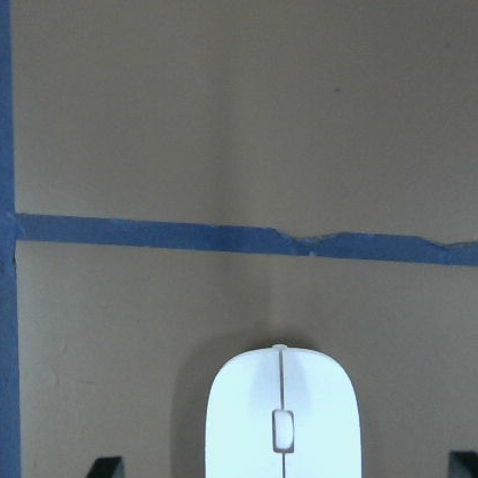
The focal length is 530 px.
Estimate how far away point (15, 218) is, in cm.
19.8
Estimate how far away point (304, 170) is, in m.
0.193
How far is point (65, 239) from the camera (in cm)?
19.9
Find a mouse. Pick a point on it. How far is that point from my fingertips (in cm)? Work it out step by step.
Where the fingertips would meet: at (282, 465), depth: about 16.0 cm
Mouse: at (283, 425), depth: about 18.8 cm
Ahead = object depth - fingertip depth = 18.8 - 16.0 = 2.8 cm
Right of the fingertips: about 0.2 cm
Down from the fingertips: about -0.4 cm
Total distance = sqrt(ahead^2 + right^2 + down^2) = sqrt(2.8^2 + 0.2^2 + (-0.4)^2) = 2.8 cm
